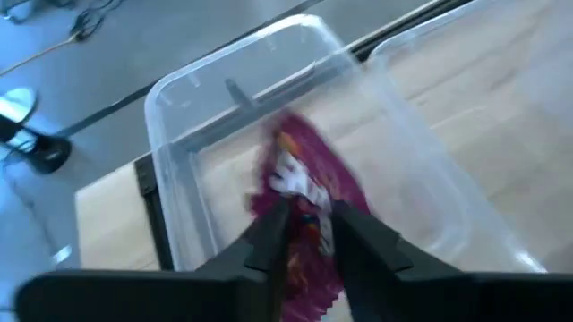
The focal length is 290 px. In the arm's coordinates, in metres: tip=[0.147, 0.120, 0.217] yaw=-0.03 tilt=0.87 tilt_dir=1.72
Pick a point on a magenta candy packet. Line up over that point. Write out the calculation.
Magenta candy packet: at (304, 193)
Going straight down, the gripper lands at: (315, 214)
Offset right in the image ≈ -0.002 m
Offset up in the image ≈ 0.005 m
Image right, in the arm's axes = (cos(yaw), sin(yaw)) = (cos(-0.03), sin(-0.03)) = (1.000, -0.030)
Image up, in the arm's axes = (-sin(yaw), cos(yaw)) = (0.030, 1.000)
Move = offset right * image right + offset up * image up = -0.002 * (1.000, -0.030) + 0.005 * (0.030, 1.000) = (-0.002, 0.005) m
Goal = tip + move = (0.147, 0.120) + (-0.002, 0.005) = (0.145, 0.125) m
Distance to move = sqrt((-0.002)^2 + 0.005^2) = 0.005 m
Lined up to begin with (within 0.02 m)? 0.005 < 0.02, so yes
